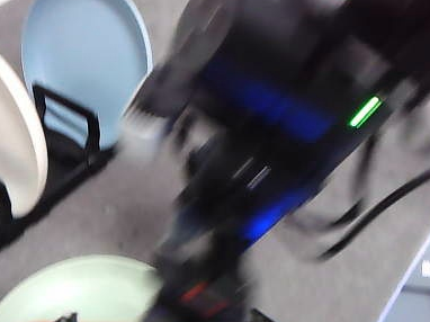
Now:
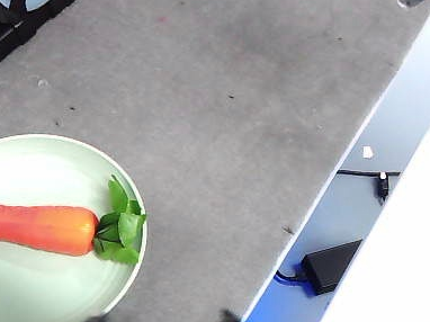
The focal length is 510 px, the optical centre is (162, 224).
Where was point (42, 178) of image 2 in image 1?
[104, 298]
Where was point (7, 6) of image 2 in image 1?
[83, 145]
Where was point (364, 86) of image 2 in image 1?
[416, 216]
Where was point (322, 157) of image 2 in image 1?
[378, 284]
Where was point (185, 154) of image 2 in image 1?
hidden
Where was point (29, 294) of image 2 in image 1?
out of view
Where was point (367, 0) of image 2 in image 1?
[414, 137]
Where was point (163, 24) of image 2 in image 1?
hidden
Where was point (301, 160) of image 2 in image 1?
[356, 288]
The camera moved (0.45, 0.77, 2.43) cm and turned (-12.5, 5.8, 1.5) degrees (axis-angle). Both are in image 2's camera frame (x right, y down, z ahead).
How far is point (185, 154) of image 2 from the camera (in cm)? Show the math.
Match in image 1: hidden, so can't triangulate
Depth by eye ≈ 50.1 cm
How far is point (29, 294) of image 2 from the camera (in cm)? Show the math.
Match in image 1: out of view, so can't triangulate
Depth by eye ≈ 42.6 cm
